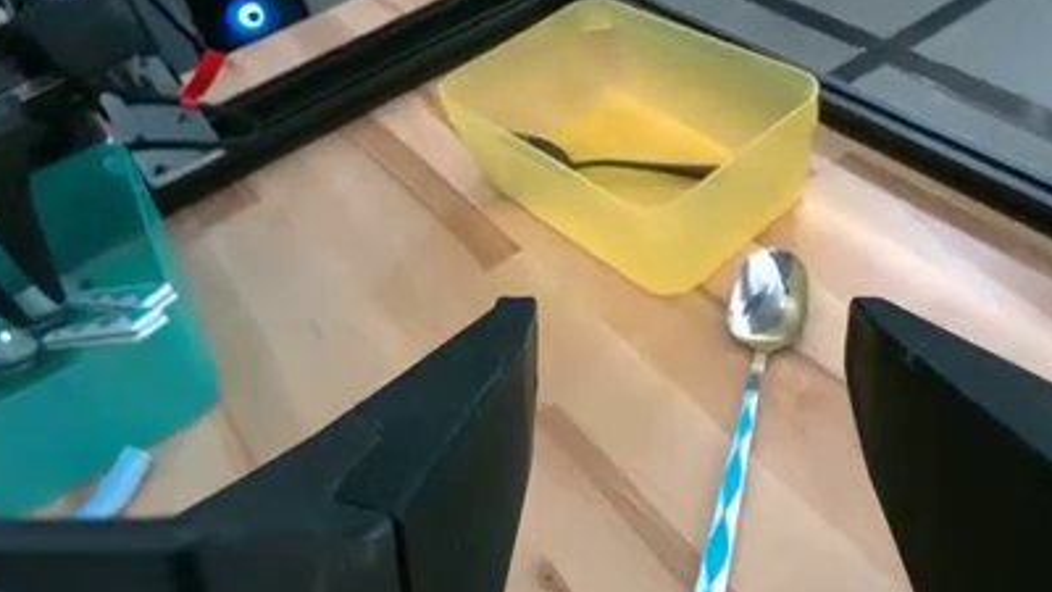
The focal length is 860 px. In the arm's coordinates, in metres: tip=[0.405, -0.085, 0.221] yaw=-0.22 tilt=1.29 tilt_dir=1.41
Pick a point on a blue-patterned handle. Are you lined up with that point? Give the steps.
Blue-patterned handle: pixel (721, 535)
Spot straight below the gripper: below the picture
Error right in the picture ≈ -0.019 m
Error up in the picture ≈ 0.100 m
Picture right, in the arm's axes = (cos(yaw), sin(yaw)) = (cos(-0.22), sin(-0.22)) = (0.976, -0.218)
Picture up, in the arm's axes = (-sin(yaw), cos(yaw)) = (0.218, 0.976)
Move = error right × picture right + error up × picture up = -0.019 × (0.976, -0.218) + 0.100 × (0.218, 0.976) = (0.003, 0.102) m
Goal = tip + move = (0.405, -0.085) + (0.003, 0.102) = (0.408, 0.017) m
Length of the move = √(0.003² + 0.102²) = 0.102 m
Lined up (within 0.02 m)? 0.102 ≥ 0.02, so no
